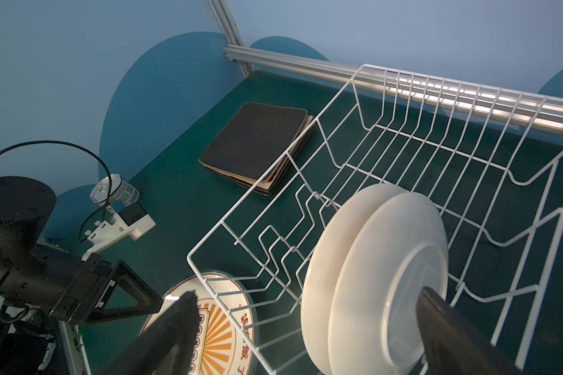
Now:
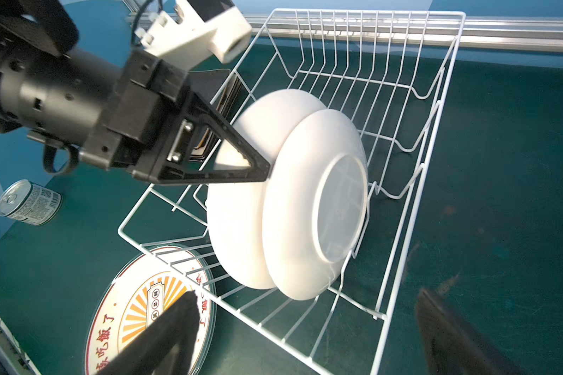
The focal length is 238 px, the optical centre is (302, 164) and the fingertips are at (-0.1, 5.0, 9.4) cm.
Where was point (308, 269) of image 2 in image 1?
[371, 370]
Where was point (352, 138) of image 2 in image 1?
[434, 222]
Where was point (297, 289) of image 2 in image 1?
out of view
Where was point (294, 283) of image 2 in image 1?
out of view
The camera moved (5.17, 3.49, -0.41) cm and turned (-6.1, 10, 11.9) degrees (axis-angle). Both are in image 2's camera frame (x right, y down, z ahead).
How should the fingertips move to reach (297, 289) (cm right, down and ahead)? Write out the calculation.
In image 1: out of view, so can't triangulate
Depth by eye ≈ 23.6 cm
Right of the camera ≈ -0.5 cm
Down from the camera ≈ 11.6 cm
Offset = (right, down, depth) − fingertips = (-0.5, 11.6, 23.6) − (-0.1, 5.0, 9.4) = (-0.4, 6.6, 14.2) cm
Would the fingertips close on that exact spot? no
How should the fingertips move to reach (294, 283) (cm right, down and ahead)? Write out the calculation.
In image 1: out of view, so can't triangulate
Depth by eye ≈ 22.9 cm
Right of the camera ≈ -0.8 cm
Down from the camera ≈ 10.7 cm
Offset = (right, down, depth) − fingertips = (-0.8, 10.7, 22.9) − (-0.1, 5.0, 9.4) = (-0.7, 5.7, 13.5) cm
Would the fingertips close on that exact spot? no
